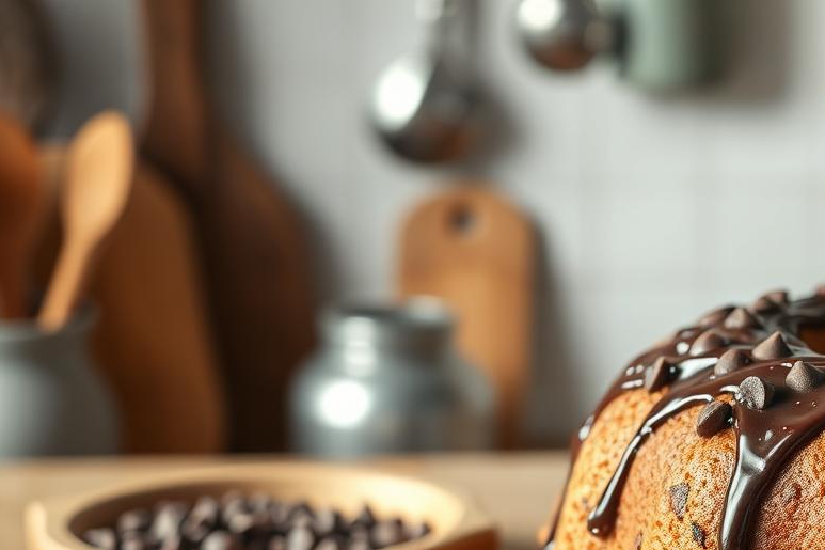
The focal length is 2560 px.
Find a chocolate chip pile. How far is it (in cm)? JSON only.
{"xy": [251, 532], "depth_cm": 100.3}
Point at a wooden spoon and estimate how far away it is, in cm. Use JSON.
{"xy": [89, 208], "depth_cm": 134.9}
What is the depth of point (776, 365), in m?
0.804
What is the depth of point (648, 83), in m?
1.574
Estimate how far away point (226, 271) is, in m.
1.554
